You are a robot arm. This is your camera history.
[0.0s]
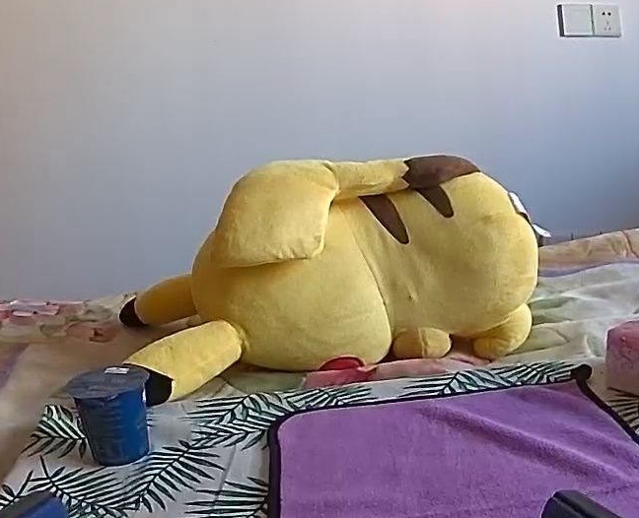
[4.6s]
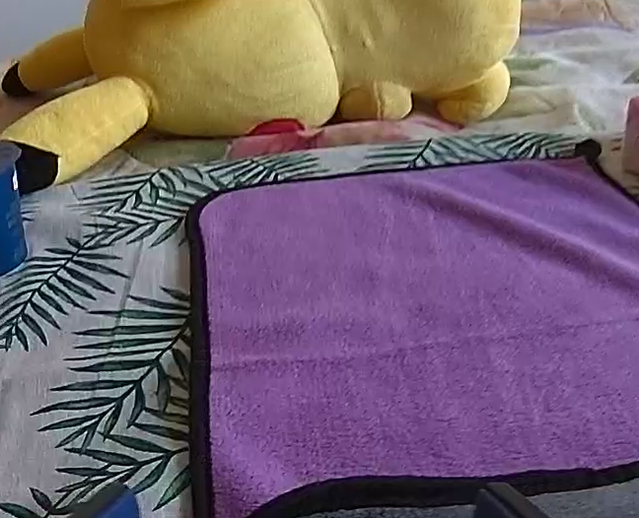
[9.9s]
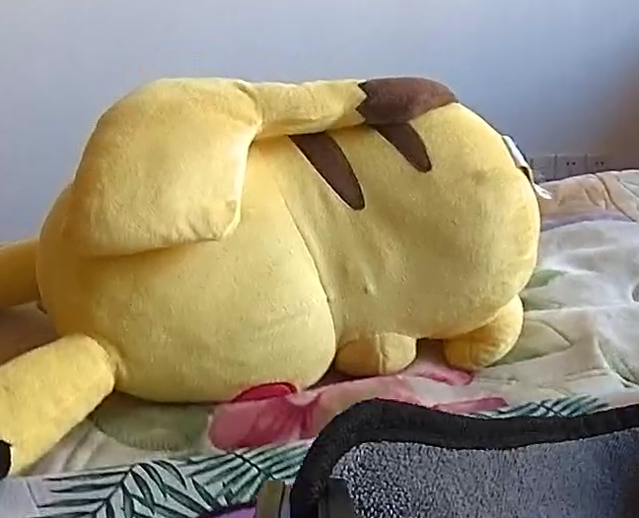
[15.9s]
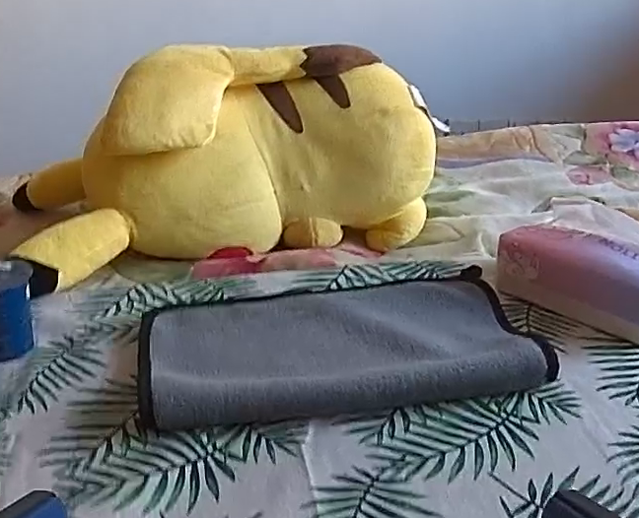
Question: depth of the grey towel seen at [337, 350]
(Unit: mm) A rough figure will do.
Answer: Roughly 534 millimetres from the viewpoint.

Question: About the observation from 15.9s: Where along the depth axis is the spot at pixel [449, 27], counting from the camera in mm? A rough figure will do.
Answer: Close to 1718 millimetres.

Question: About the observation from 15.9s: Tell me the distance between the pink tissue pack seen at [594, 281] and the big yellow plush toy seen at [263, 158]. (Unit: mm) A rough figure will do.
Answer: Best guess: 351 millimetres.

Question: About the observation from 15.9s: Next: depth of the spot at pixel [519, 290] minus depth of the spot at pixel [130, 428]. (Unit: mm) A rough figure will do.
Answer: 163 millimetres farther.

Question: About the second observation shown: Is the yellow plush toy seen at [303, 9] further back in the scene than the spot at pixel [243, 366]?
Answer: yes

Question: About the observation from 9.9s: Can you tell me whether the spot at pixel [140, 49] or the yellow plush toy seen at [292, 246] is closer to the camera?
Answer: The yellow plush toy seen at [292, 246] sits closer.

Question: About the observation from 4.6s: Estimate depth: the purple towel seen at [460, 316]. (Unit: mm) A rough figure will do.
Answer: Approximately 339 millimetres.

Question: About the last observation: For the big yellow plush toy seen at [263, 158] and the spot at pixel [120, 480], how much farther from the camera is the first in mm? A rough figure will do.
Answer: 341 millimetres behind.

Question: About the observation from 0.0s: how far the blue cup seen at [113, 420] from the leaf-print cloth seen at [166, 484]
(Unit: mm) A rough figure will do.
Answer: They're about 66 millimetres apart.

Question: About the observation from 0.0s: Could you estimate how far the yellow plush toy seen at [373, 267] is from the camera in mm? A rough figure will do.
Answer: It's about 764 millimetres away.

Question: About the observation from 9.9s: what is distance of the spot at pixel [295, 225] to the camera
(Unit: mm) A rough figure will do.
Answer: About 503 millimetres.

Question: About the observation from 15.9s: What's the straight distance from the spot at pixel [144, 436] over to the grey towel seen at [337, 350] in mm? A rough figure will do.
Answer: Looks like 157 millimetres.

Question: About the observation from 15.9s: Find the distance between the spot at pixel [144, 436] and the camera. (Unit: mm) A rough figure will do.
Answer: 454 millimetres from the camera.

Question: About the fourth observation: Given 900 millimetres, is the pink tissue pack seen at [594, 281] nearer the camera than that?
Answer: yes

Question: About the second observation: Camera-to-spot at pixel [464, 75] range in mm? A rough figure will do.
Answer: About 618 millimetres from the camera.

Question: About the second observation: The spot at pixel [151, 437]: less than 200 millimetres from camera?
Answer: no

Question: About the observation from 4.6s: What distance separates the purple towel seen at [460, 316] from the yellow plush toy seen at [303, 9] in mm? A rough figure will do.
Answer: Somewhere around 332 millimetres.

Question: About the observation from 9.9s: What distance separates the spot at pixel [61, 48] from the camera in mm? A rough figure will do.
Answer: The spot at pixel [61, 48] sits about 1347 millimetres away.

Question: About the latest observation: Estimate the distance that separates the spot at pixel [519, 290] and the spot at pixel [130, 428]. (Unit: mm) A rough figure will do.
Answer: About 350 millimetres.

